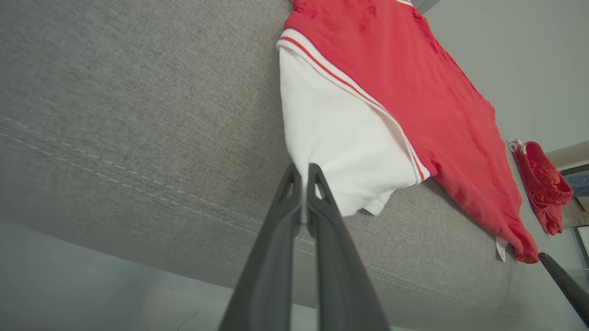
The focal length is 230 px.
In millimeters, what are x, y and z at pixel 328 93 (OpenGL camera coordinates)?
(25, 48, -165)

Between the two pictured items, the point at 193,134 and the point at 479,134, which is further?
the point at 479,134

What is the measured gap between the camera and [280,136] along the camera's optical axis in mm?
148

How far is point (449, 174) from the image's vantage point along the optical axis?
8.30 inches

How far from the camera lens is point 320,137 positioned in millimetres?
146

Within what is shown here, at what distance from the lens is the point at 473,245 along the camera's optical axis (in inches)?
9.50

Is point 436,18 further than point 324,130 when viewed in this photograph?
Yes

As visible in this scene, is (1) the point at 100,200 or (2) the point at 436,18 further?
(2) the point at 436,18

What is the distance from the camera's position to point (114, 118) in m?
0.11

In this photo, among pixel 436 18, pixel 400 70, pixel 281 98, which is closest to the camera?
pixel 281 98

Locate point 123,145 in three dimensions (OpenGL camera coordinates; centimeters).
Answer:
(-8.4, 0.6, -10.8)

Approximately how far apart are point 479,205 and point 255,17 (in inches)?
11.03

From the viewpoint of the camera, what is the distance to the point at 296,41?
158 mm

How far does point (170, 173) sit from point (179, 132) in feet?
0.07

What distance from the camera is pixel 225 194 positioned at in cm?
12.9

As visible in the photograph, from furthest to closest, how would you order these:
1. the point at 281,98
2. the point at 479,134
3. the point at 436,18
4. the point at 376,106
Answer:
the point at 436,18 → the point at 479,134 → the point at 376,106 → the point at 281,98

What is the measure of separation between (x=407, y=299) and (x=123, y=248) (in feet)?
0.73

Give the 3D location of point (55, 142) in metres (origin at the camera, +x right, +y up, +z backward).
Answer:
(-0.107, 0.007, -0.095)

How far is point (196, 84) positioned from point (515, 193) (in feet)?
1.45

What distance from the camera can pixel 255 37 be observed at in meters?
0.15

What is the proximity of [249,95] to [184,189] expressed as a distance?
0.07 meters

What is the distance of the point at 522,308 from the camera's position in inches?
11.56

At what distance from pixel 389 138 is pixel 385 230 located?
75mm
